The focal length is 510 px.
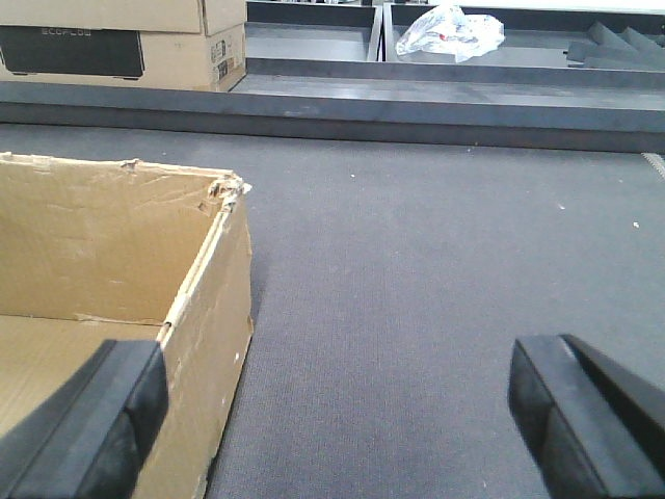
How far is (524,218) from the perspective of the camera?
2.357 ft

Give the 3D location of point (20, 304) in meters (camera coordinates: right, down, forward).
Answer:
(-0.317, 0.072, 0.525)

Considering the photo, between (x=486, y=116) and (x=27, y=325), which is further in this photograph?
(x=486, y=116)

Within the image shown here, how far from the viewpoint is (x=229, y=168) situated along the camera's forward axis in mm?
807

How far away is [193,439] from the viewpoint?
1.069 feet

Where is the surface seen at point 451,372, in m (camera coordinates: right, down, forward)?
(0.114, 0.135, 0.496)

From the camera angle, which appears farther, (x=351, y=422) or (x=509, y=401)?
(x=351, y=422)

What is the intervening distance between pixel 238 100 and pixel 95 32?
0.247 meters

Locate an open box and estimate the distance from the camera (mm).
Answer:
(105, 250), 438 mm

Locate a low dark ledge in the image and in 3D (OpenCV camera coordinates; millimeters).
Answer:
[417, 108], at (143, -211, 873)

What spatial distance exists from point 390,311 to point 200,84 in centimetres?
54.3

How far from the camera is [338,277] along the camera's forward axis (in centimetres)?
61.6

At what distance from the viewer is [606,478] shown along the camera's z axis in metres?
0.072

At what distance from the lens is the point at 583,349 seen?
0.098 meters

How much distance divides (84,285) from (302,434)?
9.34 inches

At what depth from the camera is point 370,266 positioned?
632 mm

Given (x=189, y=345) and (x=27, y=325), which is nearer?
(x=189, y=345)

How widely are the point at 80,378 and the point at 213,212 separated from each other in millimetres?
344

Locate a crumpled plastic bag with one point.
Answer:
(449, 31)

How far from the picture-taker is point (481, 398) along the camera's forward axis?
1.536 ft
